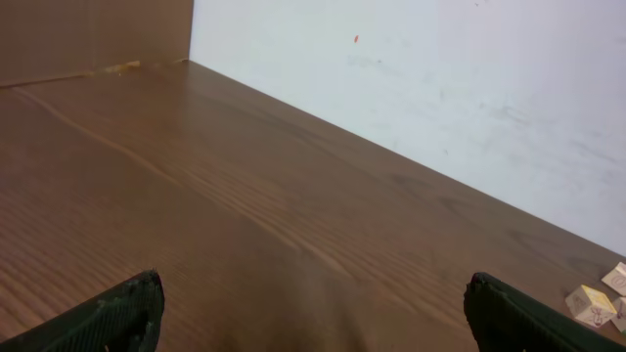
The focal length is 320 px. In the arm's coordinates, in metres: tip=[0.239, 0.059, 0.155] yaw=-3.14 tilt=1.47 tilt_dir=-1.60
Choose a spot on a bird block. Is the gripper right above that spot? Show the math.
Bird block: pixel (590, 306)
Where the gripper would land: below the image
Gap right in the image: about 0.377 m
Gap up in the image: about 0.167 m
Image right, in the arm's axes = (cos(yaw), sin(yaw)) = (cos(-3.14), sin(-3.14)) = (-1.000, -0.002)
Image up, in the arm's axes = (-sin(yaw), cos(yaw)) = (0.002, -1.000)
Move = gap right * image right + gap up * image up = 0.377 * (-1.000, -0.002) + 0.167 * (0.002, -1.000) = (-0.377, -0.168) m
New position = tip + move = (0.239, 0.059) + (-0.377, -0.168) = (-0.138, -0.109) m
Distance to move = sqrt((-0.377)^2 + (-0.168)^2) = 0.413 m
Lined up (within 0.02 m)? 0.413 >= 0.02, so no
